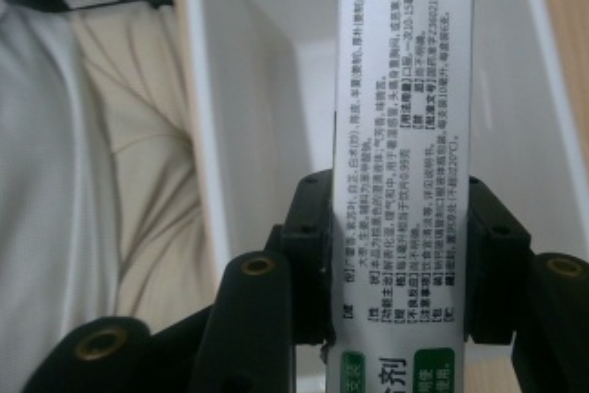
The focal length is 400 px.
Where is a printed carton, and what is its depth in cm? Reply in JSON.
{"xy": [404, 104], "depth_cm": 8.5}
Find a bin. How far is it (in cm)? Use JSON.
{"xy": [264, 122], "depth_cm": 30.6}
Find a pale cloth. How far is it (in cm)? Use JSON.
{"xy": [64, 175], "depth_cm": 31.0}
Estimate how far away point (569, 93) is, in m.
0.332
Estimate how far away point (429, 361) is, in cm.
8.3
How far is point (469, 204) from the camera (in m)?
0.087
